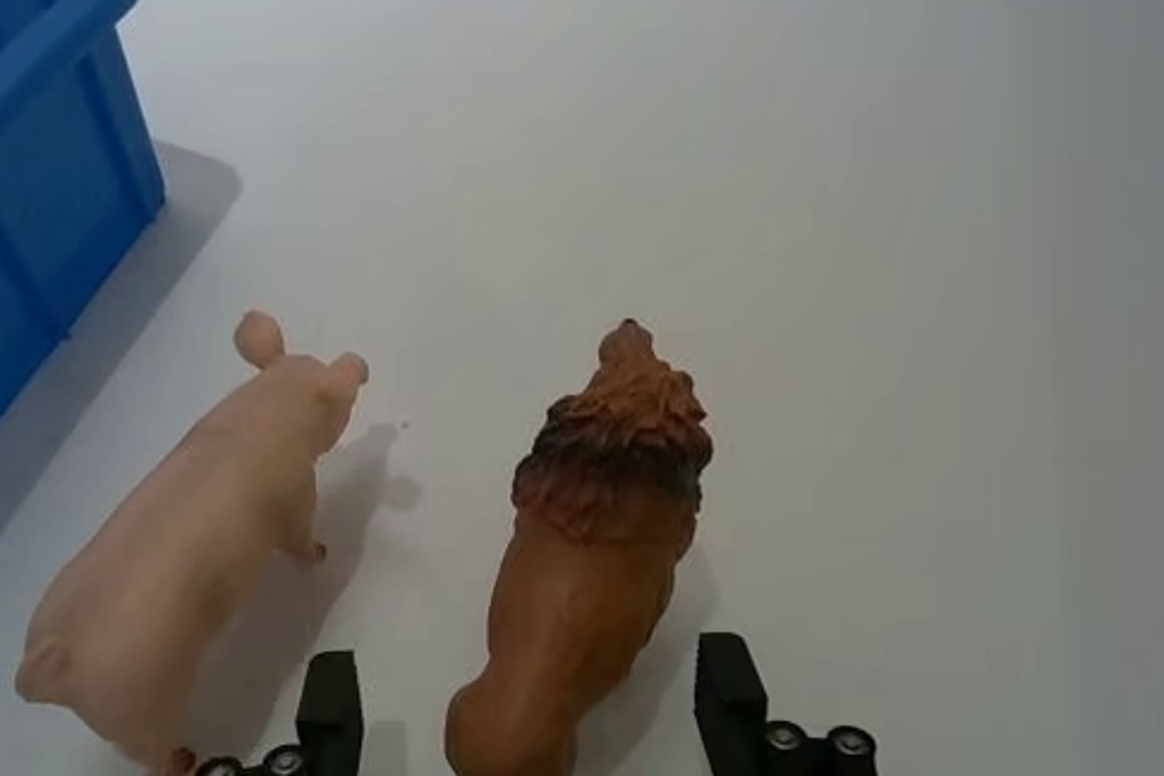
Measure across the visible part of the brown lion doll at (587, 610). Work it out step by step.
True size ≈ 2.9 cm
Edges: (496, 585), (653, 629)
Size in the image = √((653 - 496)² + (629 - 585)²) = 163 px
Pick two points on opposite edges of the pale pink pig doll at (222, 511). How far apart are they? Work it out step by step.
True size ≈ 7.8 cm
Edges: (92, 726), (315, 360)
Size in the image = √((315 - 92)² + (726 - 360)²) = 429 px
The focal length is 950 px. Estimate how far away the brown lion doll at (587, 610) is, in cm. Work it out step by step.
Distance = focal length × true size / size in the image = 950 × 2.9 / 163 = 16.9 cm
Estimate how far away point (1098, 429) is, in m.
0.24
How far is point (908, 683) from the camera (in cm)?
19.9
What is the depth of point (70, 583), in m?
0.16
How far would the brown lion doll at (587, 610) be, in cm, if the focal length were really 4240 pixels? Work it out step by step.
Distance = focal length × true size / size in the image = 4240 × 2.9 / 163 = 75.4 cm
